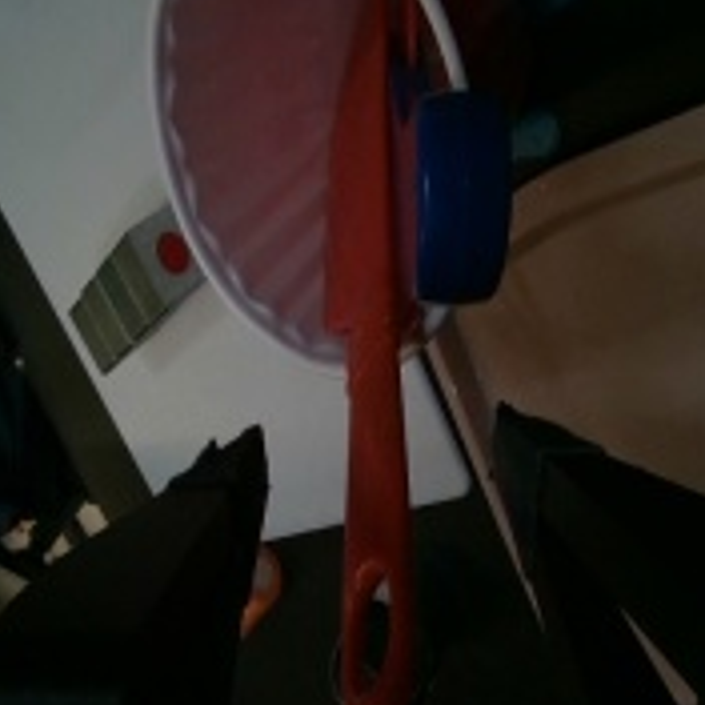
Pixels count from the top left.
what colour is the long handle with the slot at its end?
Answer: It's red.
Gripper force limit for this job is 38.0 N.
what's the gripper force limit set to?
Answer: The gripper force limit is 38.0 N.
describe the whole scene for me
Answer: The view is dark, with two black gripper jaws coming in from the lower left and lower right. Between them a red utensil with a slotted handle lies over a ridged, pinkish dish with a pale rim, next to a blue rounded object. Behind are a white flat surface, a grey striped item with a red dot, and a tan surface on the right.
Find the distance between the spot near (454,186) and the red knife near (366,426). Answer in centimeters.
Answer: About 6.0cm.
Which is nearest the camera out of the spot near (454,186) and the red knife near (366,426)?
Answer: The spot near (454,186).
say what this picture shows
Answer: A dim close-up from a gripper camera of a long red utensil lying across a ridged, pale-rimmed dish, with a blue rounded object beside it.
